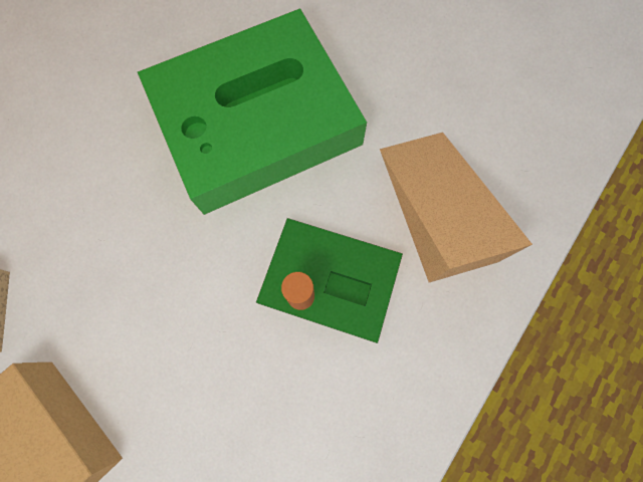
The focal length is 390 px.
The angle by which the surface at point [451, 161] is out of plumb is 66 deg.
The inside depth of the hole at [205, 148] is 6mm.
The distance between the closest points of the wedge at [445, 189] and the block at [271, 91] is 18mm.
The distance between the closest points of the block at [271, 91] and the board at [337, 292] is 43mm.
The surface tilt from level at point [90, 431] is 90 deg.
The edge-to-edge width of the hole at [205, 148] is 11mm.
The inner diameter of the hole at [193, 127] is 24mm.
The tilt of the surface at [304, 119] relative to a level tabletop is 0 deg.
